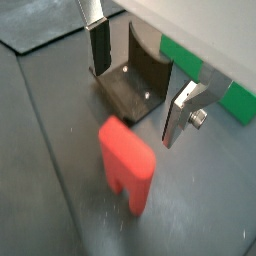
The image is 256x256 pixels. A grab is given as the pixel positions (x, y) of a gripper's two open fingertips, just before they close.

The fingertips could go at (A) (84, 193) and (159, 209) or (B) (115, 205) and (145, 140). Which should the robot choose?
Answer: B

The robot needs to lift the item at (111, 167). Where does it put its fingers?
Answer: [[92, 148], [164, 176]]

